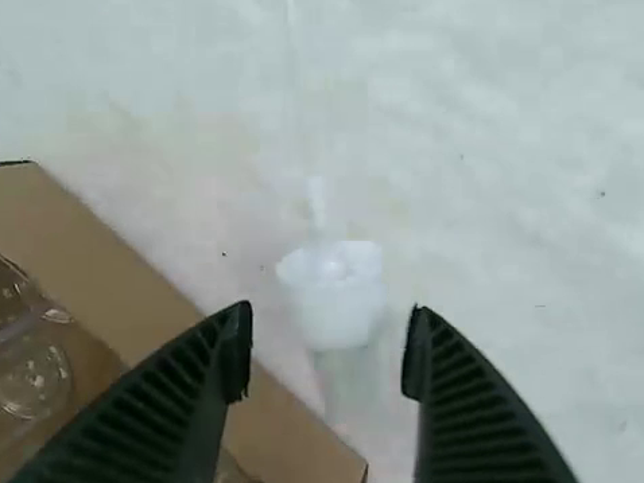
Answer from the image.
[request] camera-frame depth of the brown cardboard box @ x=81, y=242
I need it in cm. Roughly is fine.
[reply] around 20 cm
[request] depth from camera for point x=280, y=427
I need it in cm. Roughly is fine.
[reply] around 19 cm
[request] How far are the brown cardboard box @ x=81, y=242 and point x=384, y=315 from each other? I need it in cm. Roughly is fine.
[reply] around 10 cm
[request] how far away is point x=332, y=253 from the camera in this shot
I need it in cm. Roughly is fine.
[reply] around 20 cm
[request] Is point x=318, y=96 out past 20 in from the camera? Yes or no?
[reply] no
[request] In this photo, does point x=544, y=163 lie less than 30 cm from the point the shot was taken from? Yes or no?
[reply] yes
